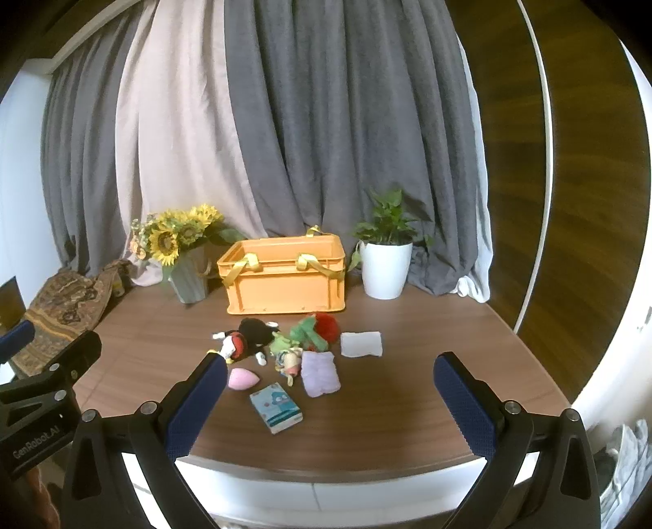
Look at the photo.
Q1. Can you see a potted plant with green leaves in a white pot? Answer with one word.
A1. Yes

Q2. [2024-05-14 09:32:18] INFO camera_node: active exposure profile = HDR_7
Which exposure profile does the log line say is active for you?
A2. HDR_7

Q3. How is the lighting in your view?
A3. Bright and even

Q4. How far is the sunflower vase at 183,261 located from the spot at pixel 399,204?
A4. Approximately 0.574 m

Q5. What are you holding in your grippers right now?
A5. Nothing

